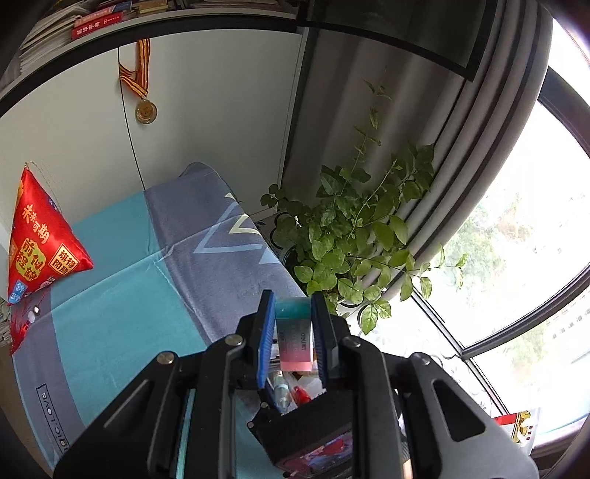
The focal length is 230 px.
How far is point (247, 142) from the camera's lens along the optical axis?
2.283 ft

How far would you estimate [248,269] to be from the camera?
31.9 cm

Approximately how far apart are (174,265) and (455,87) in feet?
2.176

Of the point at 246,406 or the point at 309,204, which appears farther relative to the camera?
the point at 309,204

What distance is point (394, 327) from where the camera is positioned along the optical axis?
2.767 ft

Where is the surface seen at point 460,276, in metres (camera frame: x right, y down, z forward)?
(0.471, 0.101, 0.519)

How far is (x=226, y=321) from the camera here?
26.7 cm

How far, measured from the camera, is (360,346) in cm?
7.4

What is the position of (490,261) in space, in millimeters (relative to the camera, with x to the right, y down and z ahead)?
(747, 80, 628)

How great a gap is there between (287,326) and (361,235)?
493 millimetres

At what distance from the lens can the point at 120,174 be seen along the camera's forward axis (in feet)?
1.538

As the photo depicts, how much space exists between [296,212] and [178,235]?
0.388 meters

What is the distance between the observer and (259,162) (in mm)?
797

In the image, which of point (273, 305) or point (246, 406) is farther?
point (246, 406)

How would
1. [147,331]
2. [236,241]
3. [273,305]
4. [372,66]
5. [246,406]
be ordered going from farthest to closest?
[372,66]
[236,241]
[147,331]
[246,406]
[273,305]

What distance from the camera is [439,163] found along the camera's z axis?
1.519 ft

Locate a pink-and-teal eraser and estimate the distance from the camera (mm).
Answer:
(295,340), 117 mm

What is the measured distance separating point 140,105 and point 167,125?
10.6 centimetres
